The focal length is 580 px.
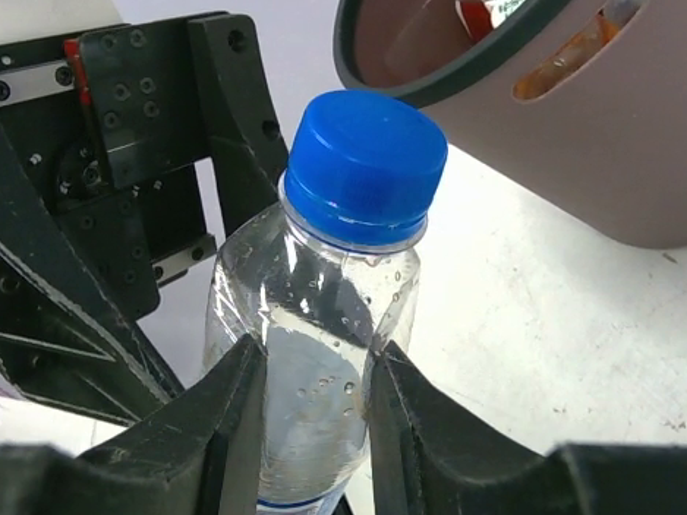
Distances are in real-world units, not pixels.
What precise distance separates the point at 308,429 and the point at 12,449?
9.9cm

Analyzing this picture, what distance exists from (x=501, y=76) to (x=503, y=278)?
0.929ft

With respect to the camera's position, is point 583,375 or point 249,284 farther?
point 583,375

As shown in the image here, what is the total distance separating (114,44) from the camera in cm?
18.1

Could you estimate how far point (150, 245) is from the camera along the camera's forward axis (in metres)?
0.220

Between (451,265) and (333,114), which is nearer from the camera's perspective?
(333,114)

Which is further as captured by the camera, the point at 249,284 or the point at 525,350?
the point at 525,350

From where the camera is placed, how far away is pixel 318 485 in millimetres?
139

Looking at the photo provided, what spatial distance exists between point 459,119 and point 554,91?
4.3 centimetres

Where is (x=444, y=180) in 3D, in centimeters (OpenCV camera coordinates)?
(10.5, -7.9, 60.5)

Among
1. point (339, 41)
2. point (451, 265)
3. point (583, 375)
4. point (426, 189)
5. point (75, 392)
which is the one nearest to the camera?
point (426, 189)

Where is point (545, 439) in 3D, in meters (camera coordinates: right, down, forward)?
(0.147, 0.133, 0.417)

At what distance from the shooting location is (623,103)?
0.267 metres

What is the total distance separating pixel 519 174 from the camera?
1.086ft

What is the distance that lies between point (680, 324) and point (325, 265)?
0.345 meters

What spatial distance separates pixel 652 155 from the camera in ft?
0.993

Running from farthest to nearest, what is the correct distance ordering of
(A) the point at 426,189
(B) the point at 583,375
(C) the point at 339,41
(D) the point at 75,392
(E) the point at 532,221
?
(E) the point at 532,221 > (B) the point at 583,375 > (C) the point at 339,41 > (D) the point at 75,392 > (A) the point at 426,189

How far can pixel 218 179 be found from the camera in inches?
8.54

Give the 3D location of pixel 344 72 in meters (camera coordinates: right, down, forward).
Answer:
(0.001, -0.103, 0.324)

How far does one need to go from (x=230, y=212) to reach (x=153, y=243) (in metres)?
0.033

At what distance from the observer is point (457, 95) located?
0.841 feet

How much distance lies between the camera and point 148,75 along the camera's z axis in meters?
0.192

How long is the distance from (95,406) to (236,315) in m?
0.076
